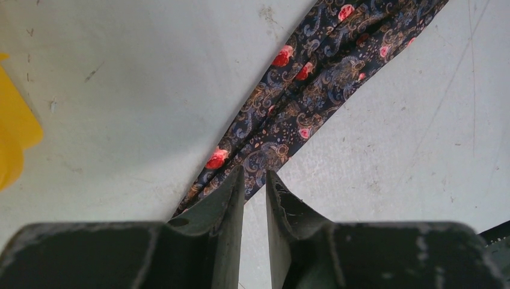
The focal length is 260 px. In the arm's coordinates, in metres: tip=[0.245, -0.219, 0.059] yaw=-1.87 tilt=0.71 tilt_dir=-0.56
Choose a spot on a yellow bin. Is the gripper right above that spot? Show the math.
Yellow bin: at (20, 127)
Spot straight below the gripper: (240, 157)
Gap right in the picture ≈ -0.132 m
Gap up in the picture ≈ 0.026 m
Picture right, in the arm's axes = (cos(yaw), sin(yaw)) = (cos(-1.87), sin(-1.87)) = (-0.295, -0.956)
Picture up, in the arm's axes = (-sin(yaw), cos(yaw)) = (0.956, -0.295)
Move = gap right * picture right + gap up * picture up = -0.132 * (-0.295, -0.956) + 0.026 * (0.956, -0.295) = (0.064, 0.119) m
New position = tip + move = (0.245, -0.219) + (0.064, 0.119) = (0.309, -0.100) m
Length of the move = sqrt(0.064^2 + 0.119^2) = 0.135 m
Lined up (within 0.02 m)? 0.135 >= 0.02, so no
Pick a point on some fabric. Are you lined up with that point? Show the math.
Fabric: at (353, 33)
Spot straight below the gripper: (240, 157)
Gap right in the picture ≈ 0.086 m
Gap up in the picture ≈ 0.089 m
Picture right, in the arm's axes = (cos(yaw), sin(yaw)) = (cos(-1.87), sin(-1.87)) = (-0.295, -0.956)
Picture up, in the arm's axes = (-sin(yaw), cos(yaw)) = (0.956, -0.295)
Move = gap right * picture right + gap up * picture up = 0.086 * (-0.295, -0.956) + 0.089 * (0.956, -0.295) = (0.060, -0.108) m
New position = tip + move = (0.245, -0.219) + (0.060, -0.108) = (0.305, -0.327) m
Length of the move = sqrt(0.060^2 + (-0.108)^2) = 0.124 m
Lined up (within 0.02 m)? 0.124 >= 0.02, so no
